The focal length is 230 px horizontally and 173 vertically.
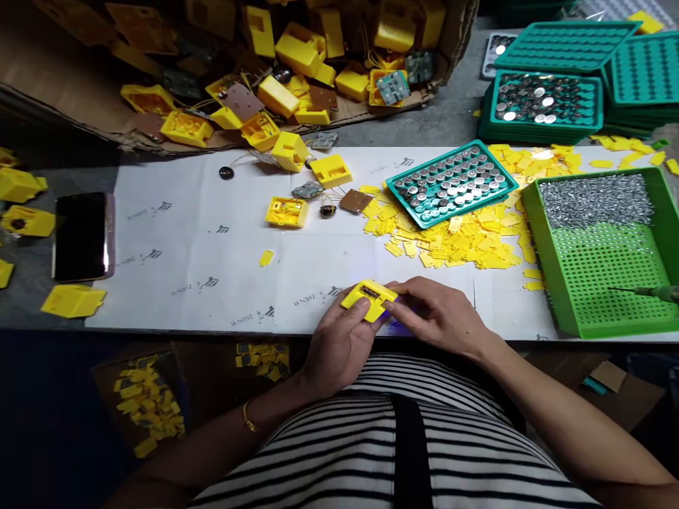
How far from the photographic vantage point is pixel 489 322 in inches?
10.02

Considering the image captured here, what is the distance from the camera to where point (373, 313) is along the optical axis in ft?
0.756

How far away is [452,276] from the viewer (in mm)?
271

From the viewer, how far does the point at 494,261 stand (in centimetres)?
25.9

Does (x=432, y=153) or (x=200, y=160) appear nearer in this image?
(x=432, y=153)

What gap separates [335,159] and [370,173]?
51 mm

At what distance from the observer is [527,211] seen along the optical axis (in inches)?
9.94

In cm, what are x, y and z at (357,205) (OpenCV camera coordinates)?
(2.5, -8.5, 30.0)

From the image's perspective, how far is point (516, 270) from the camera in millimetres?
255

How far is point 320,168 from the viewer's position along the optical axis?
30.7 centimetres

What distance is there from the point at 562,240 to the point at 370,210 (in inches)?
9.63

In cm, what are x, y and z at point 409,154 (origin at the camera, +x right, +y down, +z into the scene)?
(9.9, -18.5, 30.6)

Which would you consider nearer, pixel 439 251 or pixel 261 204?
pixel 439 251

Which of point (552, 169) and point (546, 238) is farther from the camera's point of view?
point (552, 169)

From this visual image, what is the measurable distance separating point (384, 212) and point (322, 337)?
0.206 metres

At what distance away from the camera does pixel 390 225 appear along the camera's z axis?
0.290m

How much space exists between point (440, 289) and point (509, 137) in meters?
0.278

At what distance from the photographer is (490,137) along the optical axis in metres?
0.269

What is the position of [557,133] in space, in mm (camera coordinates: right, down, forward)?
(269, -199, 242)

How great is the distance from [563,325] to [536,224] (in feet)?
0.525

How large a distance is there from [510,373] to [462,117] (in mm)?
418
